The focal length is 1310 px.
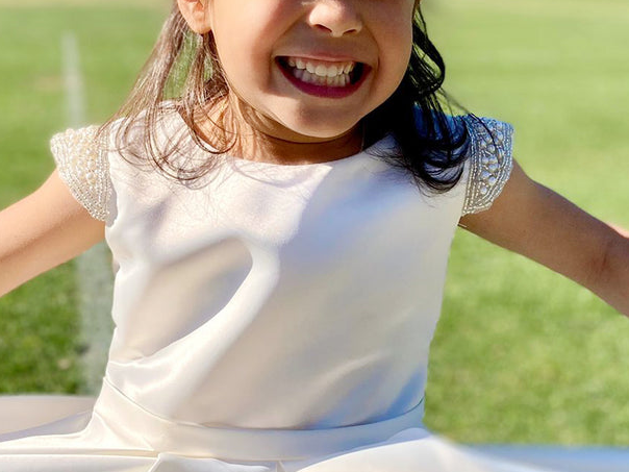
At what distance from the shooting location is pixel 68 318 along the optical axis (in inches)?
112

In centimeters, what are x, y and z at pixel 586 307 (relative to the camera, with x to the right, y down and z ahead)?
(124, 33, 601)

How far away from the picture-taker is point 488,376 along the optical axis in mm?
5033

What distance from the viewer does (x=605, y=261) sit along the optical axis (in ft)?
5.59

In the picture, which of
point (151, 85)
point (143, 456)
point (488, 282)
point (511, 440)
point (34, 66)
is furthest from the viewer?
point (34, 66)

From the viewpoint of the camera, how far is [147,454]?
1477mm

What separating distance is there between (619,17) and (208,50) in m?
30.5

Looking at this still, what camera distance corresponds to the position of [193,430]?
5.13ft

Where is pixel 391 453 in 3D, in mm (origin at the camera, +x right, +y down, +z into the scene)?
(86, 245, 1470)

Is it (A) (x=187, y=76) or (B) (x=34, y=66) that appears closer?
(A) (x=187, y=76)

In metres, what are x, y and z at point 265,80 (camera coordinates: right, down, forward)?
(-0.06, -0.18, 1.52)

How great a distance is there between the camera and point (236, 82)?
1.55m

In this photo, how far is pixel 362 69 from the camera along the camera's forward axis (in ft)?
5.03

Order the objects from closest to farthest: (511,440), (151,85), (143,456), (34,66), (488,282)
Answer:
1. (143,456)
2. (151,85)
3. (511,440)
4. (488,282)
5. (34,66)

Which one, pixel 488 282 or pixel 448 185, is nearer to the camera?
pixel 448 185

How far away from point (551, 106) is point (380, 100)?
469 inches

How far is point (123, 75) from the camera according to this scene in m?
5.24

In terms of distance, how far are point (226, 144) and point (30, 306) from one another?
1.23m

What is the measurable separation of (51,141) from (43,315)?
122 cm

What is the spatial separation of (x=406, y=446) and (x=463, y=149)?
388 millimetres

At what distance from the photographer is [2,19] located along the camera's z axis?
23.1 meters

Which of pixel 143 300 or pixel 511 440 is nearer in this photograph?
pixel 143 300

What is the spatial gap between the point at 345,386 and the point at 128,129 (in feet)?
1.40
